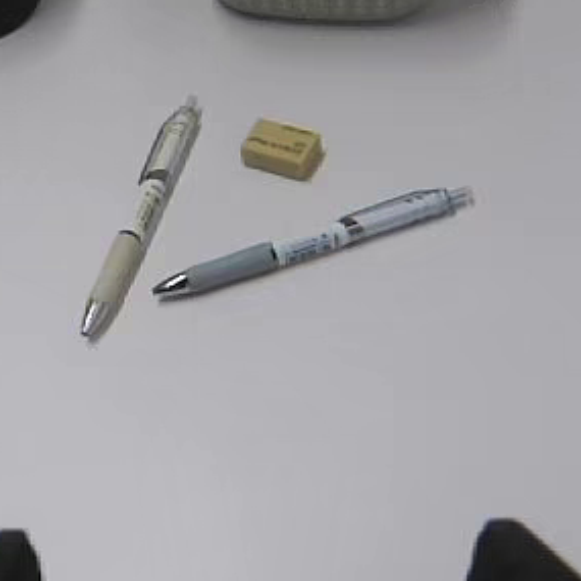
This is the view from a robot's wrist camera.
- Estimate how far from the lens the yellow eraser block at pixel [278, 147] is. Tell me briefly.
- The yellow eraser block at pixel [278, 147] appears at a camera distance of 45.0 centimeters.
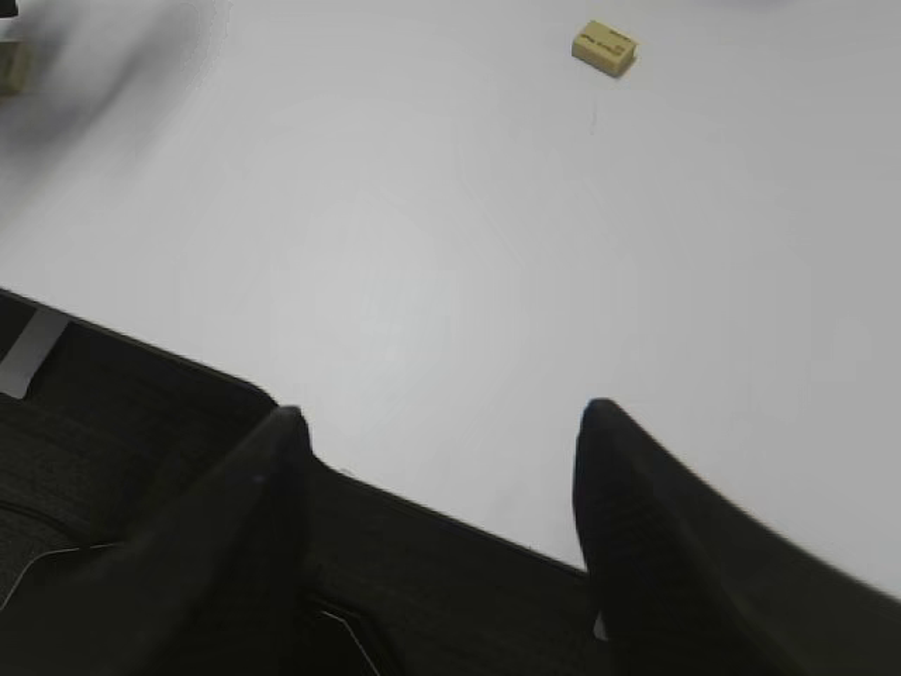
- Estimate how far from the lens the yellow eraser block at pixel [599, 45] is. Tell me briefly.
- The yellow eraser block at pixel [599, 45] appears at a camera distance of 39.7 centimeters.
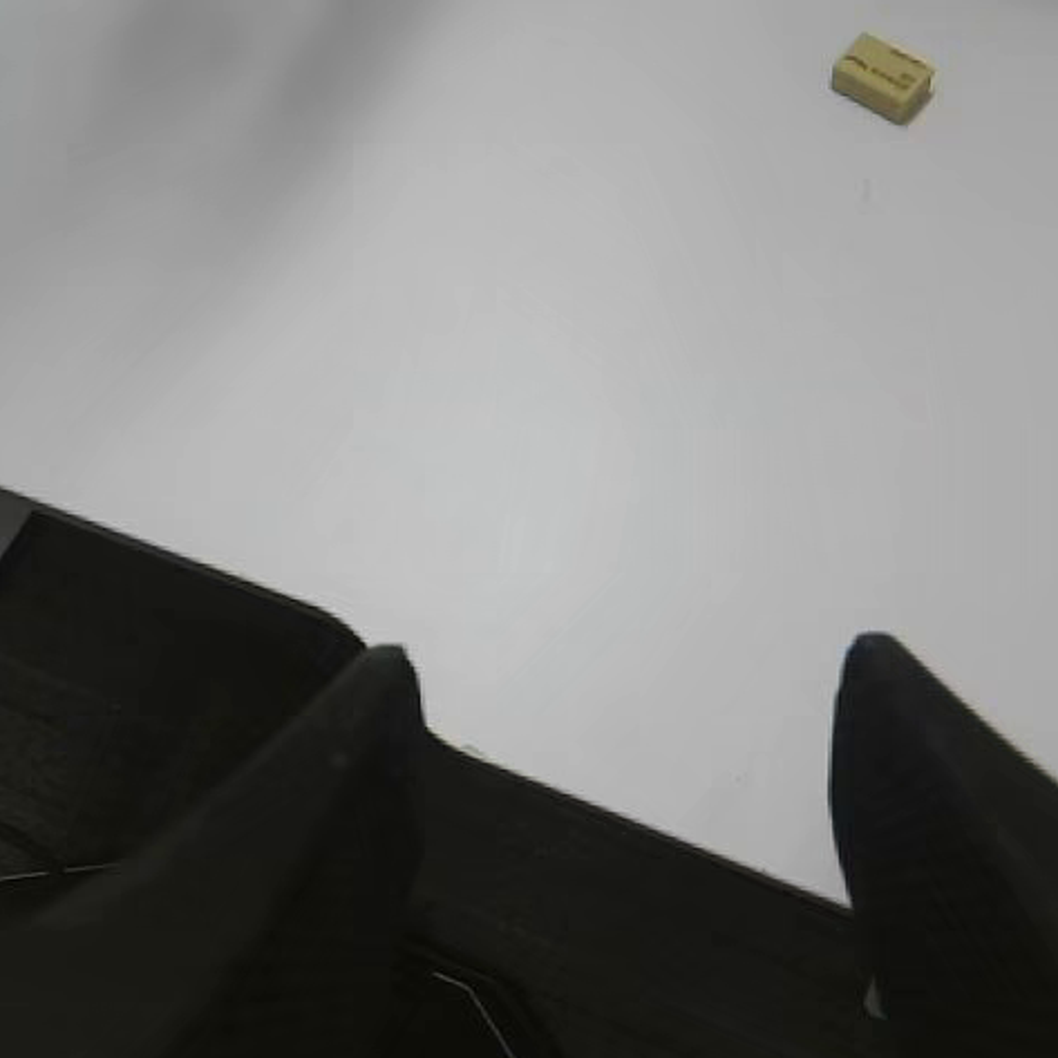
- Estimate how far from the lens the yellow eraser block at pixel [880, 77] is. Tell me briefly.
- The yellow eraser block at pixel [880, 77] appears at a camera distance of 39.6 centimeters.
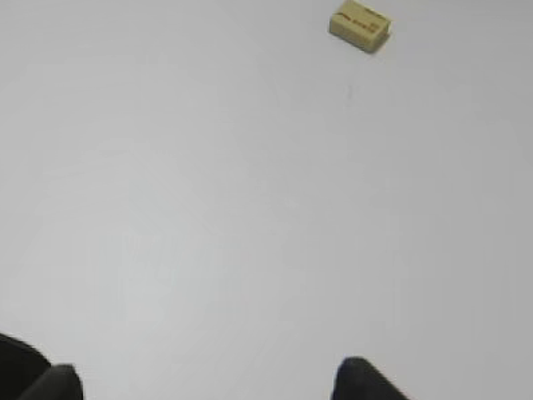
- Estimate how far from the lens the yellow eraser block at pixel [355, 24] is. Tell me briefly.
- The yellow eraser block at pixel [355, 24] appears at a camera distance of 39.7 centimeters.
